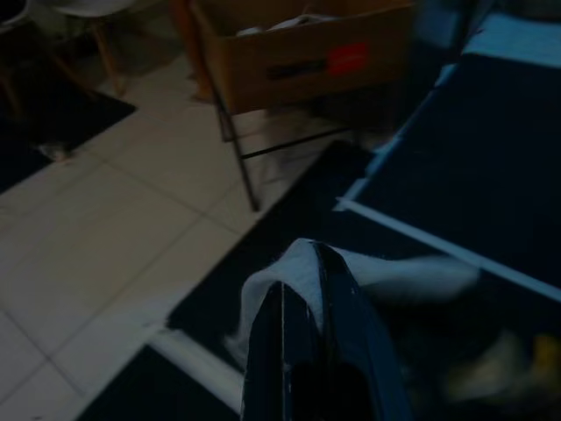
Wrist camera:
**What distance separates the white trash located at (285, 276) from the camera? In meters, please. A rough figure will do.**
Approximately 0.09 meters

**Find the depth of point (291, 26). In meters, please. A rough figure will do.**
Approximately 0.75 meters

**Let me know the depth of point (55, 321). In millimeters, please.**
Approximately 938 millimeters

